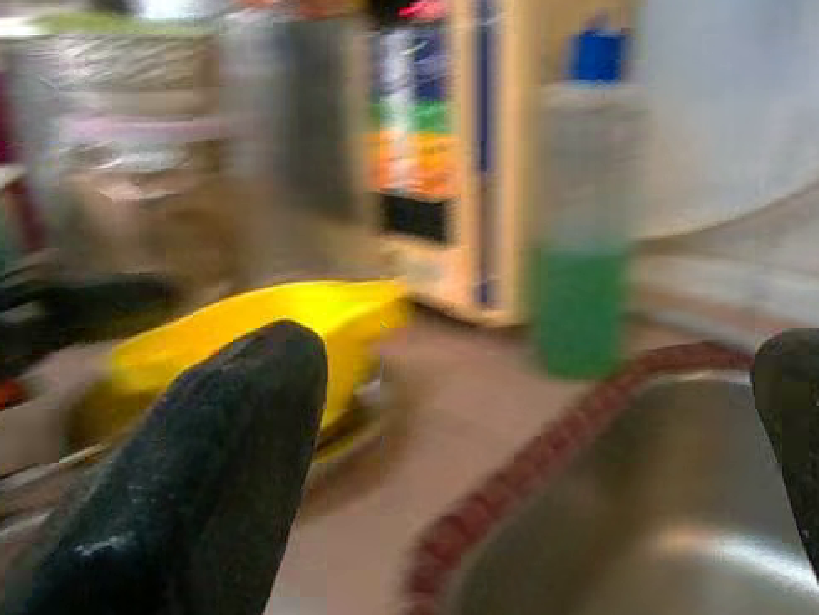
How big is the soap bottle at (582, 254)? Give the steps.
Physical size ≈ 19.9 cm
Opposite edges: (575, 378), (596, 25)
Size in the image = sqrt((596 - 575)^2 + (378 - 25)^2) = 354 px
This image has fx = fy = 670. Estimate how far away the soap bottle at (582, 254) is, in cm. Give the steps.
Depth = focal length * physical size / size in the image = 670 * 19.9 / 354 = 37.7 cm
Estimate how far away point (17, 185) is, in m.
0.443
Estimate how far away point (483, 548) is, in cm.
29.3
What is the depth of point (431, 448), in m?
0.341
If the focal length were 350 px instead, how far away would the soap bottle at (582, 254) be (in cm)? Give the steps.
Depth = focal length * physical size / size in the image = 350 * 19.9 / 354 = 19.7 cm
